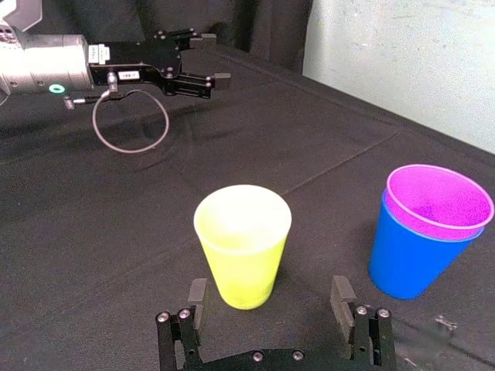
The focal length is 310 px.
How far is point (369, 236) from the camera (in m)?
0.29
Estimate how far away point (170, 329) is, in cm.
14.7
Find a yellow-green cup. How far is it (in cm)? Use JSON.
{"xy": [243, 220], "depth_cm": 23.5}
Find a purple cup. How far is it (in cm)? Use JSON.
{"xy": [434, 200], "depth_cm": 23.3}
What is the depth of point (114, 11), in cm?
67.5
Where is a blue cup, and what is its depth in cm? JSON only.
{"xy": [407, 260], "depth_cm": 20.7}
